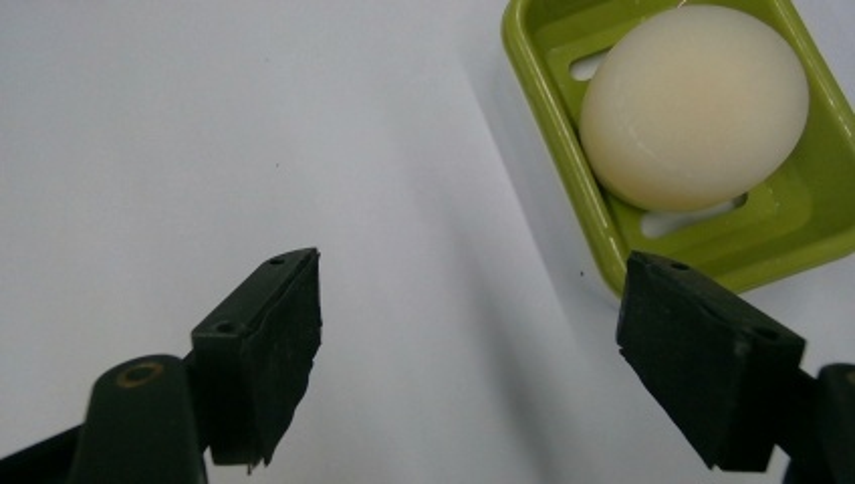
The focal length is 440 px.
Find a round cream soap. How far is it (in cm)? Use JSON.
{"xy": [694, 107], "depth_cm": 13.7}
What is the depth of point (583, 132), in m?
0.15
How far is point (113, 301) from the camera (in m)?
0.20
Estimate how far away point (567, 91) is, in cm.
17.6
